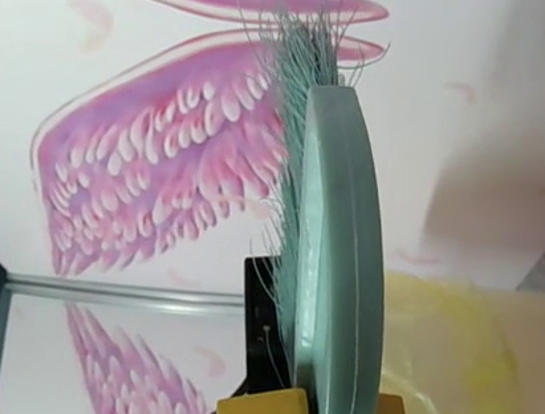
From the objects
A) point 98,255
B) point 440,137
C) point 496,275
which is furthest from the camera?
point 98,255

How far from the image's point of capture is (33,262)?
37.57 inches

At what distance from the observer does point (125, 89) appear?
20.54 inches

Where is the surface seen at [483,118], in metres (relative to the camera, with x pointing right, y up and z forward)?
(0.196, 0.084, 0.494)

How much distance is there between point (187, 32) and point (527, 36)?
0.28 m

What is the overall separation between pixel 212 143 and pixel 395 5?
258mm

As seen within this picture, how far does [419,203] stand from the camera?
2.104ft

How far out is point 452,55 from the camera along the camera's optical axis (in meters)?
0.43

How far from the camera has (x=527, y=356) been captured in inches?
17.18

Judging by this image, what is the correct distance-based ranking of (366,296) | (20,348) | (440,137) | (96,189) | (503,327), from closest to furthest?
(366,296) → (503,327) → (440,137) → (96,189) → (20,348)

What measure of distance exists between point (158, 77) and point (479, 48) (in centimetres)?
28.6

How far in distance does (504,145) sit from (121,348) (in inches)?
29.07

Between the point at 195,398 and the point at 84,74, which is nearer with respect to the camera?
the point at 84,74

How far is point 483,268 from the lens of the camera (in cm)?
78.0

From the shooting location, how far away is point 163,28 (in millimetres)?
447

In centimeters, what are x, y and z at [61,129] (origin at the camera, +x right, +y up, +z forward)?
(-23.9, 8.6, 59.0)

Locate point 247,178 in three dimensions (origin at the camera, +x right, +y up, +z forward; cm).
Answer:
(-2.9, 3.2, 63.7)

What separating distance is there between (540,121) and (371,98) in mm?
164

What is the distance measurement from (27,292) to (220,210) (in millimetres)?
552

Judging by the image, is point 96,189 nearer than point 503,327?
No

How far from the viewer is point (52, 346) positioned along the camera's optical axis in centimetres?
96.6

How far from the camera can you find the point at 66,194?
717mm

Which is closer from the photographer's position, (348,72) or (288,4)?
(288,4)
